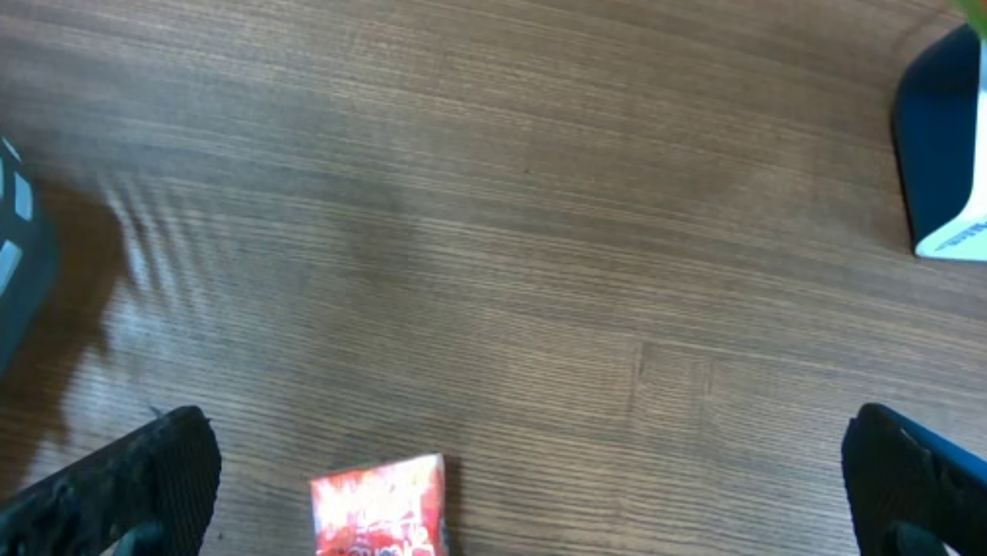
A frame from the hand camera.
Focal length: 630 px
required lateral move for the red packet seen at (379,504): left
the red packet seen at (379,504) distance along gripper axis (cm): 10
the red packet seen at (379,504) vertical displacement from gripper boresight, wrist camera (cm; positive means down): 13
